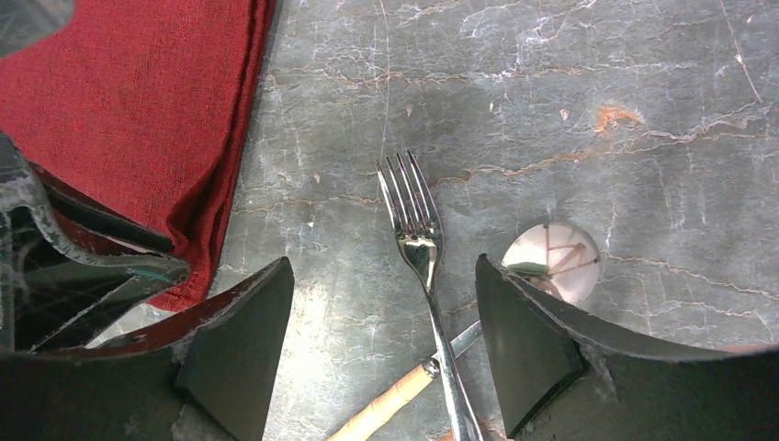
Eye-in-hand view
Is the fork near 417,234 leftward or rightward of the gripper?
right
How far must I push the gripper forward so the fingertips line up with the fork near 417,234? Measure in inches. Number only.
1.4
